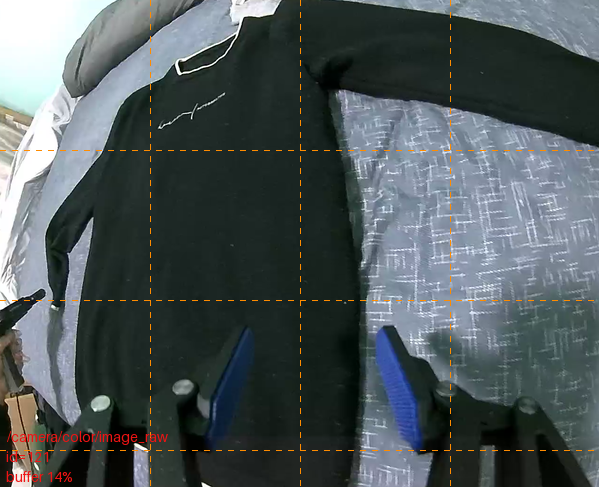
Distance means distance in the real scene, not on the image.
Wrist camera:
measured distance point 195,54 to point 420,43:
40 cm
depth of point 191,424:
7 cm
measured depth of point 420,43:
20 cm
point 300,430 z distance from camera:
17 cm
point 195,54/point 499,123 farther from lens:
point 195,54
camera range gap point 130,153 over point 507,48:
24 cm
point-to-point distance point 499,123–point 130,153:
49 cm
